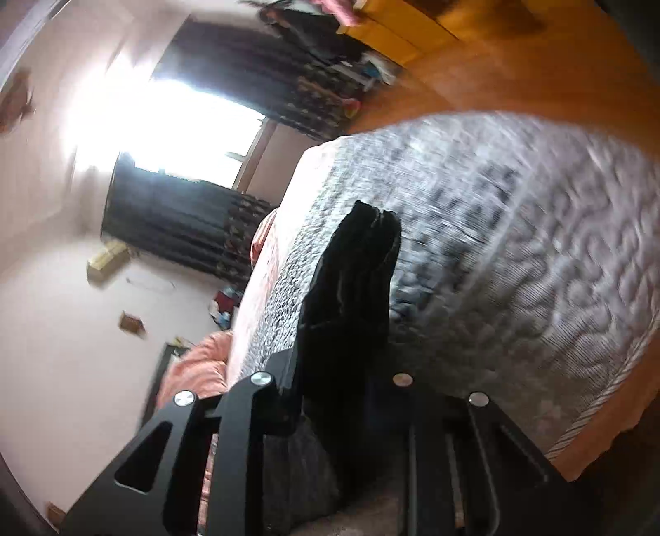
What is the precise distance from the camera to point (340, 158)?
666mm

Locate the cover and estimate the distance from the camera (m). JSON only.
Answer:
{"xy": [515, 247], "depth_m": 0.166}

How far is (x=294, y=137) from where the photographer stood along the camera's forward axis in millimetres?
3018

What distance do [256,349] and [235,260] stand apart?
291.4 centimetres

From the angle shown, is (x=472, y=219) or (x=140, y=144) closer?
(x=472, y=219)

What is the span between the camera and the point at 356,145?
1.907 feet

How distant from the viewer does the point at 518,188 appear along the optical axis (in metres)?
0.17

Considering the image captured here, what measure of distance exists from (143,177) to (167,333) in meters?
2.19

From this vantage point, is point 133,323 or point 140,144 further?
point 140,144

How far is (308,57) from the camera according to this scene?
2462 millimetres

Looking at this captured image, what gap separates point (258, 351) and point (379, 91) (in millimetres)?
2782

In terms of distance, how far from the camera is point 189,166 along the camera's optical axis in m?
2.89

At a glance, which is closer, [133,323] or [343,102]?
[133,323]

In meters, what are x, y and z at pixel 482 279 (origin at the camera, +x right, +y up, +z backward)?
(0.129, -0.008, -0.188)

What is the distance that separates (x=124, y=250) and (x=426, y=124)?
12.807 ft

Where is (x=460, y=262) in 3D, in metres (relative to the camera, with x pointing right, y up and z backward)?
(0.120, 0.008, -0.214)

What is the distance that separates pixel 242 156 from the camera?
303.2cm

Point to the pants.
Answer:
(350, 296)

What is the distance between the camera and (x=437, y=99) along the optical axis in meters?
1.18
